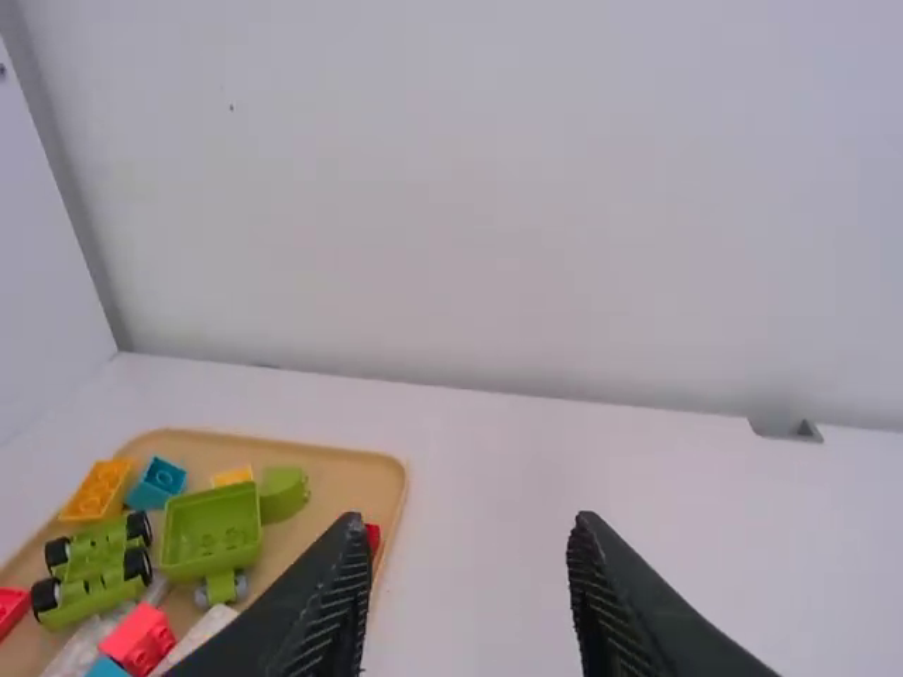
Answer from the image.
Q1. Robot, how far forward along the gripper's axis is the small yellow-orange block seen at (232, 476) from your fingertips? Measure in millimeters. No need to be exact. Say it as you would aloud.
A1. two hundred eighty-nine millimetres

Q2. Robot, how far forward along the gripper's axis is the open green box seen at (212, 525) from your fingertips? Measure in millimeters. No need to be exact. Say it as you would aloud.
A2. two hundred thirty-five millimetres

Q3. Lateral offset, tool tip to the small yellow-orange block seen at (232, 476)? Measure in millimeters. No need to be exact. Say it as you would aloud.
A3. one hundred ninety-two millimetres left

